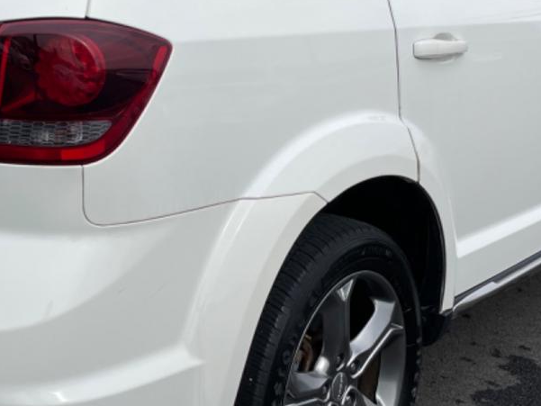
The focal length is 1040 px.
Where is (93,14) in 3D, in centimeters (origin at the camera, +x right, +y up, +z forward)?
(-33, 35, 193)

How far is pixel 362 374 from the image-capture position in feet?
9.07

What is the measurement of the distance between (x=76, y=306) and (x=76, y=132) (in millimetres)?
323

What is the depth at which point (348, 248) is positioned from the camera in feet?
8.13

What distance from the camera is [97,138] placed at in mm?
1936

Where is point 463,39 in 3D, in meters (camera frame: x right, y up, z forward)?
(0.53, 0.46, 2.94)

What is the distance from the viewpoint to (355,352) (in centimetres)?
270

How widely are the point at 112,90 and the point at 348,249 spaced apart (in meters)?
0.79

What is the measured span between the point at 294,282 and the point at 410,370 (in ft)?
2.16

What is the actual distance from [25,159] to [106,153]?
15 cm

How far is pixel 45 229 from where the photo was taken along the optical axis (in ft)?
6.33

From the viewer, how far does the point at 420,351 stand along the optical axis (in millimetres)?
2898

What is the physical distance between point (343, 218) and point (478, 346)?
1633mm

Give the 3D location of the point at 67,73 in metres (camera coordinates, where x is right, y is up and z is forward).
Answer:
(-0.38, 0.24, 1.90)

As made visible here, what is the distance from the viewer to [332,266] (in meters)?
2.43

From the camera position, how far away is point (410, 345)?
285 cm

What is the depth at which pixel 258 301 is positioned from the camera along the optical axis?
223 centimetres

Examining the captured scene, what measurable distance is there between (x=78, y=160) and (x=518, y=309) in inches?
114
